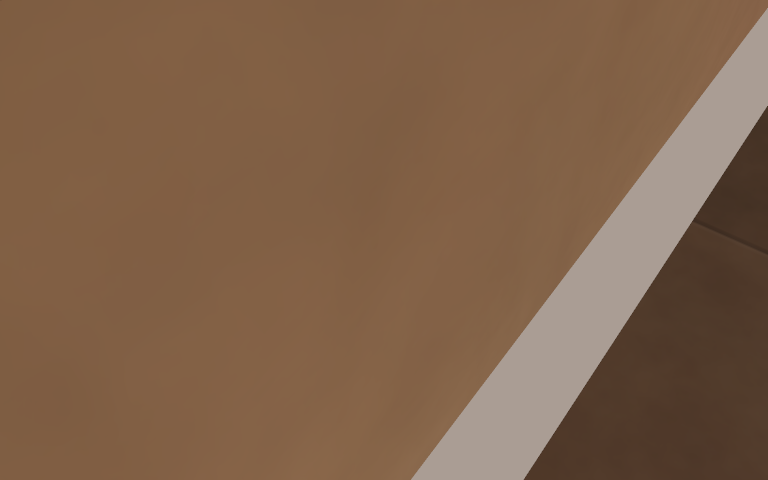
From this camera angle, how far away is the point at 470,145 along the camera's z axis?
0.429 m

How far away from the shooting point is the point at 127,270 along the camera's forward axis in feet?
0.769

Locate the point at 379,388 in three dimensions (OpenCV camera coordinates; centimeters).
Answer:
(-0.4, 11.7, 50.6)

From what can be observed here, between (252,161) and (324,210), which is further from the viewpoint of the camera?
(324,210)

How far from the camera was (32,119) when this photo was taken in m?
0.180

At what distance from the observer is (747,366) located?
2.600 feet

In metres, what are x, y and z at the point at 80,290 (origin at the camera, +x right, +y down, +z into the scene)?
(-0.105, 0.017, 0.221)

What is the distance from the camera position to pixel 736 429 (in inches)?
29.24

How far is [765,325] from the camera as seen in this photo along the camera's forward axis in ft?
2.715

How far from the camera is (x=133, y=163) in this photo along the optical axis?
0.214 m

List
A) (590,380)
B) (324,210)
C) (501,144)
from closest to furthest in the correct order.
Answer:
(324,210)
(501,144)
(590,380)

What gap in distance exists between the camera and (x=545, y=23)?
1.427ft

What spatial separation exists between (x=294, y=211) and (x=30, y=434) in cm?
13.8

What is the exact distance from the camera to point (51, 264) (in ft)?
0.679

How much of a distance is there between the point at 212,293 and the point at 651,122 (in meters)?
0.769

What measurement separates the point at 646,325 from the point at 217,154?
733 mm

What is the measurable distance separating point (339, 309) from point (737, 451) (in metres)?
0.580

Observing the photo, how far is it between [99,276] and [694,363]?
2.509ft

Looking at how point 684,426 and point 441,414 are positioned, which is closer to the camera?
point 441,414

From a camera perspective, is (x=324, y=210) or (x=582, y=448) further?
(x=582, y=448)

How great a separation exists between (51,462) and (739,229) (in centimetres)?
94.3

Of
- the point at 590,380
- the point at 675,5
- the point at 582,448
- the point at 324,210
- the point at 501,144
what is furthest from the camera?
the point at 590,380

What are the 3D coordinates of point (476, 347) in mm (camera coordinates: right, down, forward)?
(99, 115, 688)
